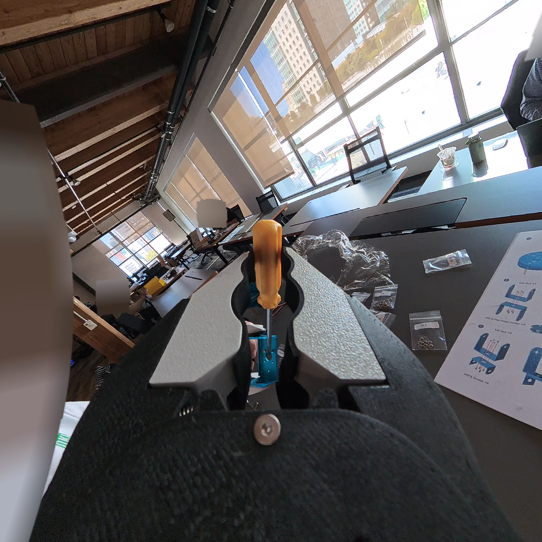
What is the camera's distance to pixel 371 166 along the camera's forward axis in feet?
8.216

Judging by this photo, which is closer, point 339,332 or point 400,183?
point 339,332

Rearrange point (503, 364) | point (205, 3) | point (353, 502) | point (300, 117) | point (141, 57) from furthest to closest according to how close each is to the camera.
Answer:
point (300, 117), point (141, 57), point (205, 3), point (503, 364), point (353, 502)

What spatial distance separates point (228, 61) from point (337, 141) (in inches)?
84.91

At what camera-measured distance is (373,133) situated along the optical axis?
2345 mm

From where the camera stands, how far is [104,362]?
15.930 ft

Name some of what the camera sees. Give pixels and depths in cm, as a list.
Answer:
- printed instruction sheet (498,322): 27.8 cm
- screwdriver (267,264): 14.4 cm
- blue bracket (268,359): 23.0 cm

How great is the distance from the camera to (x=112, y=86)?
112.93 inches

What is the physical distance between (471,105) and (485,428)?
3687 mm

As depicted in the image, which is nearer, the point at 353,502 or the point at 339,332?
the point at 353,502

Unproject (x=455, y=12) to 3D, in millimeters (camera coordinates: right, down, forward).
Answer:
(1762, -2473, 2176)

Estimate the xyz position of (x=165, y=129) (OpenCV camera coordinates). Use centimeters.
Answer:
(-217.5, -292.2, 470.2)

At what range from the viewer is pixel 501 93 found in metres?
2.353

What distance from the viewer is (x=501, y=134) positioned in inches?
90.18

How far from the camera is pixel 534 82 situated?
1.319 m

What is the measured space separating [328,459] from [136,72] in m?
4.373

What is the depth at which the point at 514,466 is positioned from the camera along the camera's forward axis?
193 millimetres

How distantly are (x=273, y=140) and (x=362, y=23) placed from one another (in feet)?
6.710
